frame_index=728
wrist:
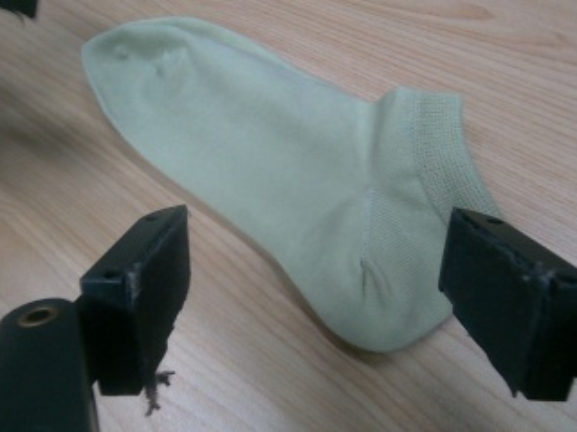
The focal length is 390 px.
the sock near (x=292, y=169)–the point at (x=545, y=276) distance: 112 millimetres
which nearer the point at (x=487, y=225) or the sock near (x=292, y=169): the point at (x=487, y=225)
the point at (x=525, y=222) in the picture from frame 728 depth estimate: 148 millimetres
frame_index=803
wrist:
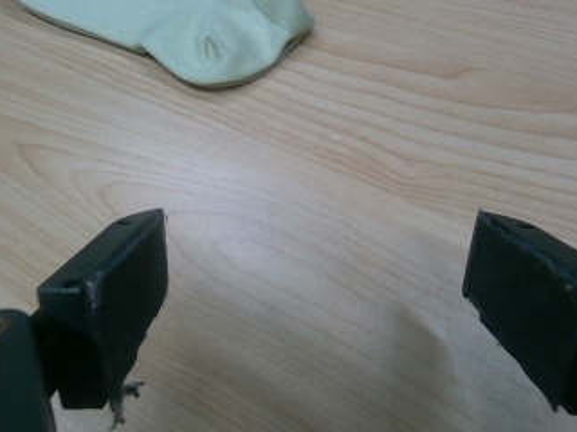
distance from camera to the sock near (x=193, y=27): 188 millimetres
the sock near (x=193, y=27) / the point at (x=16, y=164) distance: 101 millimetres
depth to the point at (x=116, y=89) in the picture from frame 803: 175 millimetres
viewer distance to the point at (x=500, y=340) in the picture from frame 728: 79 millimetres
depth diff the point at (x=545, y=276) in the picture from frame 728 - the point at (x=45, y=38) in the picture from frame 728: -154 millimetres
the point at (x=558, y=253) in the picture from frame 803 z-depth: 73 millimetres
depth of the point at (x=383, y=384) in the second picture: 106 millimetres
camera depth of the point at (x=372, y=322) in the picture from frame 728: 137 millimetres
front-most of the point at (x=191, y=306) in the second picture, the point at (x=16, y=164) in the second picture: the point at (x=191, y=306) in the second picture
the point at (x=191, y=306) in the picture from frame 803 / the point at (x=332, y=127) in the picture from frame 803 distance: 89 millimetres
